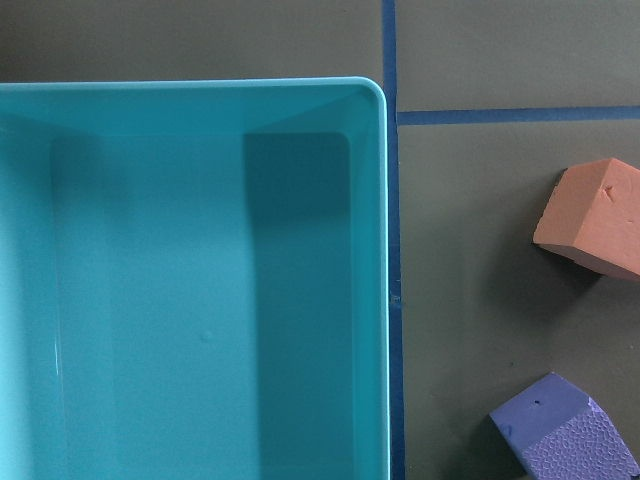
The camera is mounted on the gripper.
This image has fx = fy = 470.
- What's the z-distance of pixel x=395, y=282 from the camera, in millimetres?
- Its depth is about 351 mm.
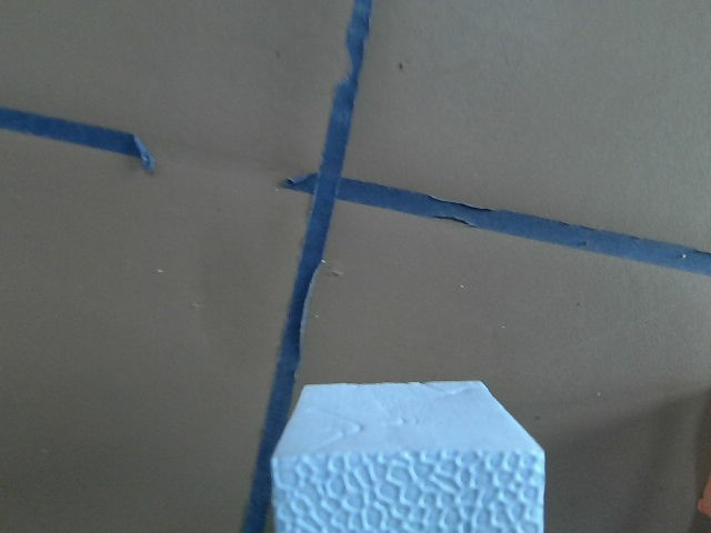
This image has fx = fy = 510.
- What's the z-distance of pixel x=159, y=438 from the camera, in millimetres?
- Its depth is about 227 mm.
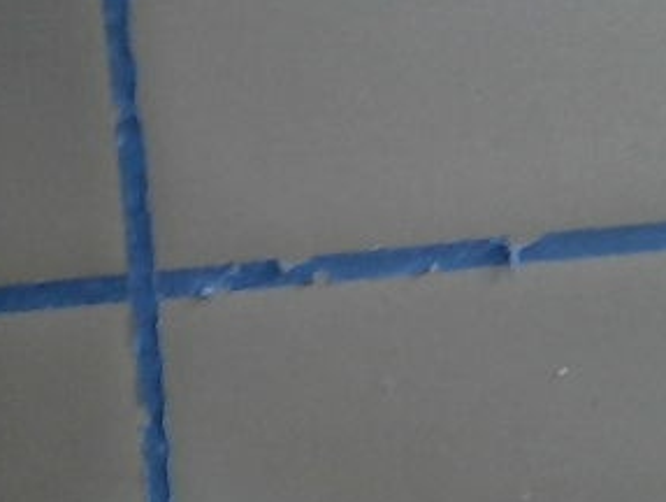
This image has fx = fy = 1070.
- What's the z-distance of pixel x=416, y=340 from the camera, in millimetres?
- Its depth is about 367 mm.
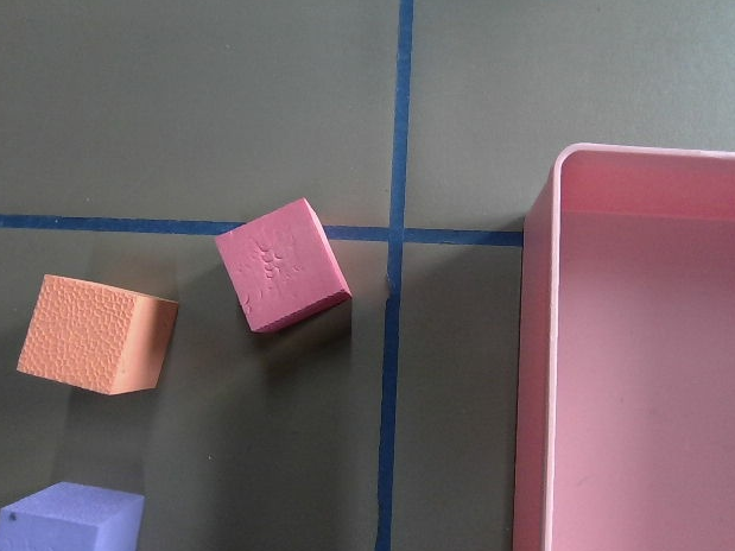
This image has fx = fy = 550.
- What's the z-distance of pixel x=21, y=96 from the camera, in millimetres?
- Its depth is about 409 mm.
